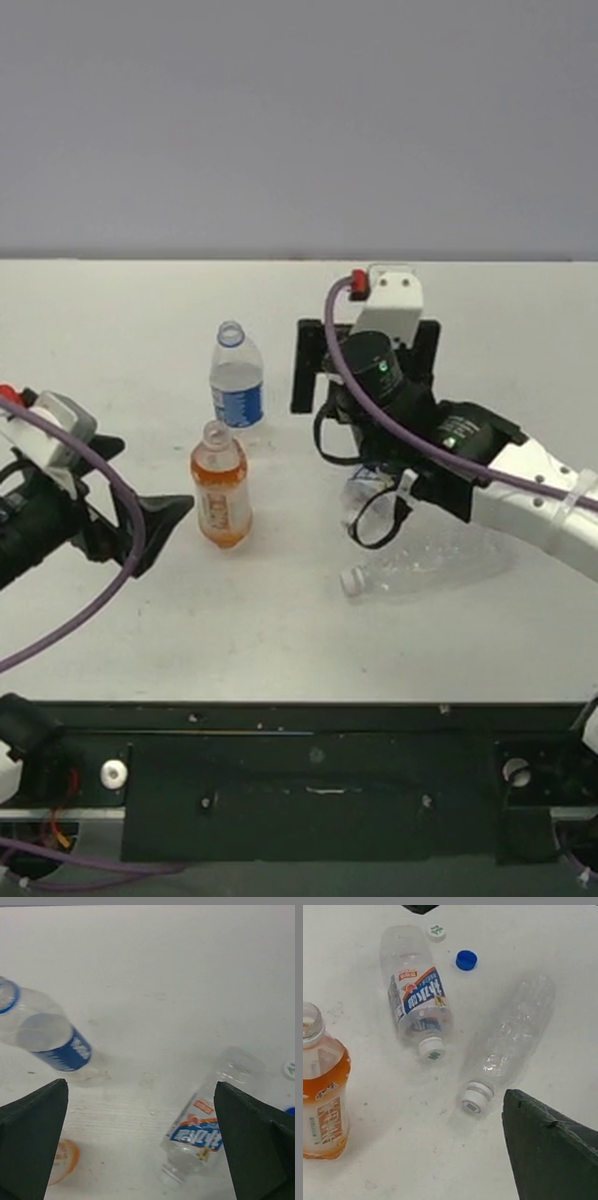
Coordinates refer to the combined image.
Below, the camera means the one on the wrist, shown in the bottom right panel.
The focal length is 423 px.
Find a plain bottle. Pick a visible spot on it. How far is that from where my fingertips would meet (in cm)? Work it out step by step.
Where the fingertips would meet: pixel (376, 1096), depth ≈ 14.9 cm
Plain bottle: pixel (511, 1029), depth ≈ 54.8 cm
Forward = object depth - fingertip depth = 54.8 - 14.9 = 39.9 cm
Right of the fingertips ≈ 16.2 cm
Down from the fingertips ≈ -4.1 cm
Straight-line distance = √(forward² + right² + down²) = √(39.9² + 16.2² + (-4.1)²) = 43.3 cm
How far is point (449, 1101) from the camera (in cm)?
51.1
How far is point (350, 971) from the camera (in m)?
0.606
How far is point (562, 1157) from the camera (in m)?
0.098
